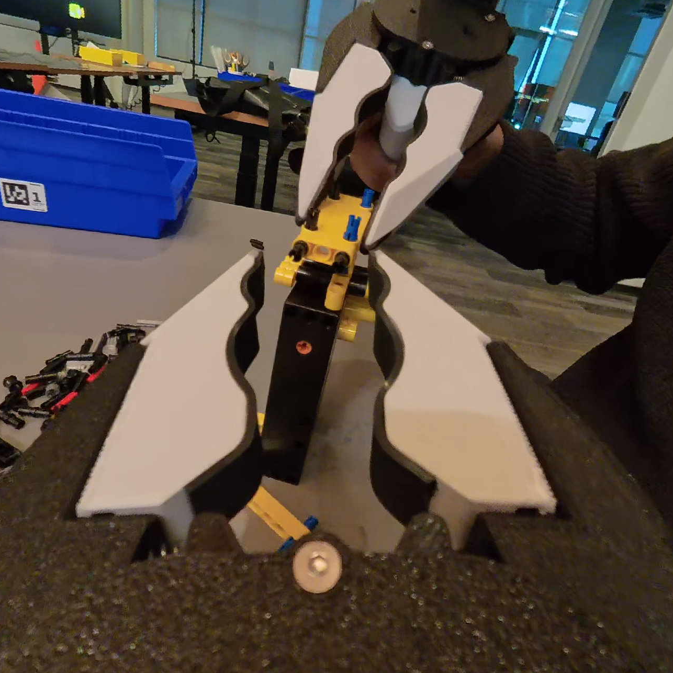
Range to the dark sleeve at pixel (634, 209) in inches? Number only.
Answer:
14.1
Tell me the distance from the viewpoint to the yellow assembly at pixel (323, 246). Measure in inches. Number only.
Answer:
6.1
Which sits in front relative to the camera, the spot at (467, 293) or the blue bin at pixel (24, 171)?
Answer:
blue bin at pixel (24, 171)
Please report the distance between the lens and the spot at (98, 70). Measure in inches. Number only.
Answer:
112.4
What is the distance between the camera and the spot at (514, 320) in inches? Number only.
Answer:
89.3
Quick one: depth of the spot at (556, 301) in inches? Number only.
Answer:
102.8
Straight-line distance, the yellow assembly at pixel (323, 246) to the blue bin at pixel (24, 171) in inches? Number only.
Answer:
15.6
